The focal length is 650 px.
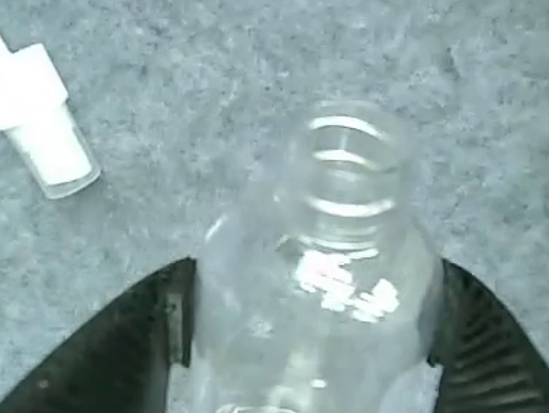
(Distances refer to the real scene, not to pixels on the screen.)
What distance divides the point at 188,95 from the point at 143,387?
4.48 inches

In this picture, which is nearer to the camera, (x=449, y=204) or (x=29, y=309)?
(x=449, y=204)

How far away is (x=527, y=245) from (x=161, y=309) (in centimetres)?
14.2

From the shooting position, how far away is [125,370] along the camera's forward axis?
9.9 cm

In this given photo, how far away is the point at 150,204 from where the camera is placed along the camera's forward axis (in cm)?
21.2

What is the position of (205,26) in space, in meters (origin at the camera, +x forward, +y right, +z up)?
(0.186, -0.020, 0.052)

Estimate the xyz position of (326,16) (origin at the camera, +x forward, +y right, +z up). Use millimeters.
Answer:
(183, 15, 54)

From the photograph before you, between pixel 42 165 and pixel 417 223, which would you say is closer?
pixel 42 165

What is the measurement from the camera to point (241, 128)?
0.653ft

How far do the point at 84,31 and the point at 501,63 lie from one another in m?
0.121

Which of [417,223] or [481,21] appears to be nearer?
[481,21]

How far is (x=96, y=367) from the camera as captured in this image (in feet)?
0.319

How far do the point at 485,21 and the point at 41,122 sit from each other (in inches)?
5.04

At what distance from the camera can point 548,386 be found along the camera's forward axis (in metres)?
0.094

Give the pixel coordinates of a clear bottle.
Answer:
(321,245)

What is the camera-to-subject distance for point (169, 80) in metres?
0.193

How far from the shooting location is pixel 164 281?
0.121m

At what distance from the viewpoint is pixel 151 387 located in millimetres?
100
